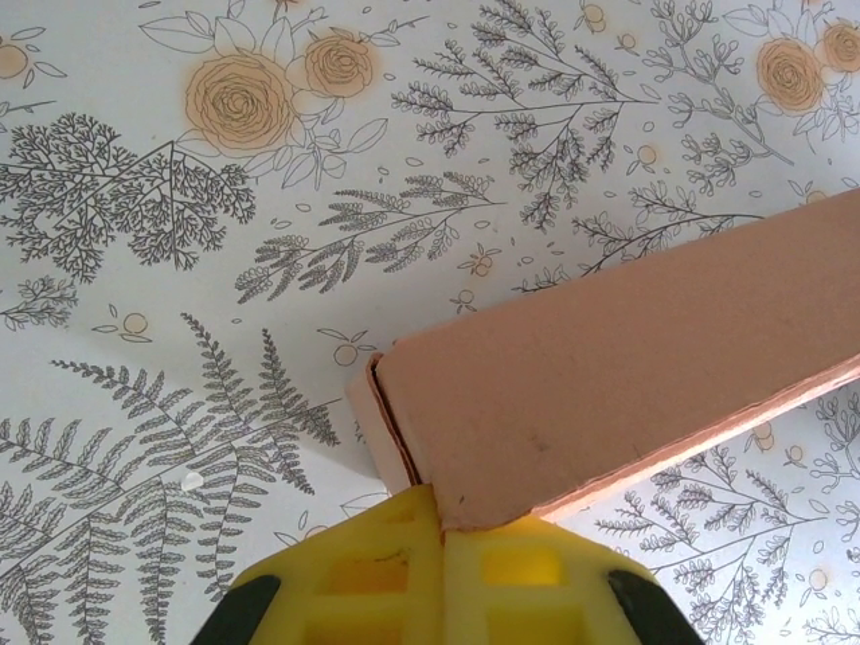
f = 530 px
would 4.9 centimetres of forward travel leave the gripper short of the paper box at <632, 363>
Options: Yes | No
No
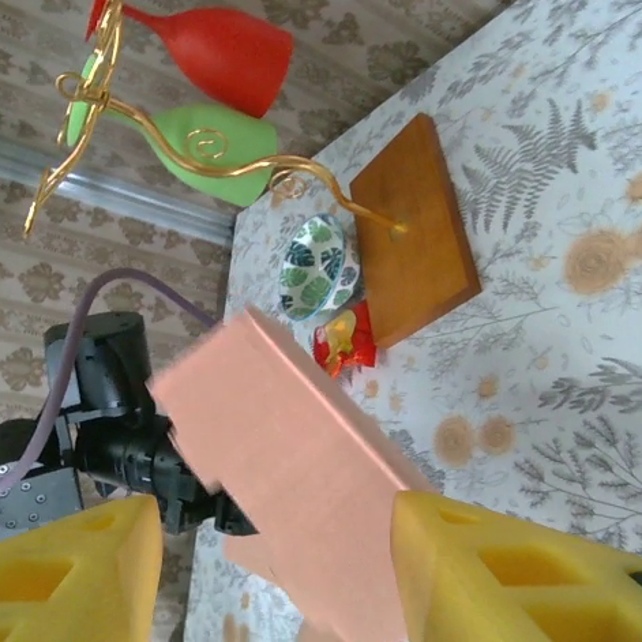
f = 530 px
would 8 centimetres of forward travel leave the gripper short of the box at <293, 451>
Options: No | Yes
No
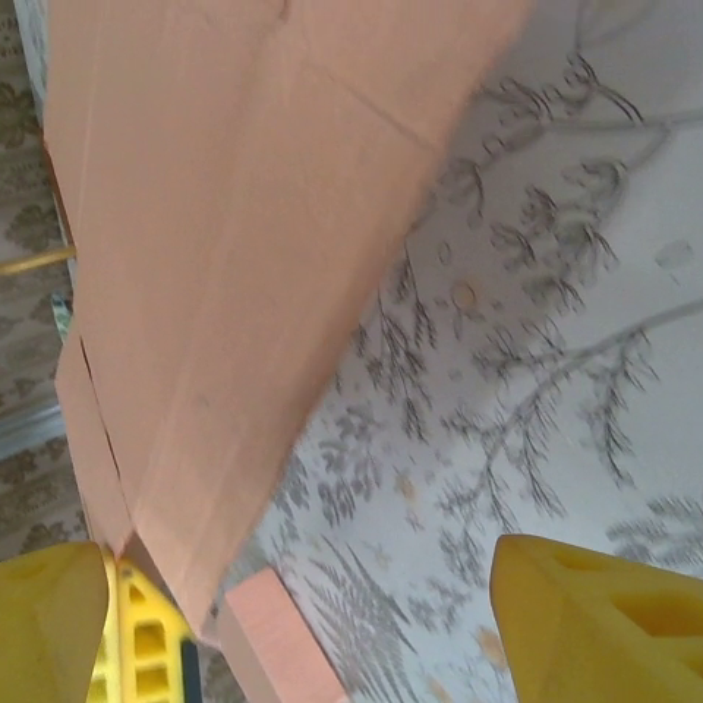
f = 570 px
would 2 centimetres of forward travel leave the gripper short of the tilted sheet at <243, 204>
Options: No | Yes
Yes
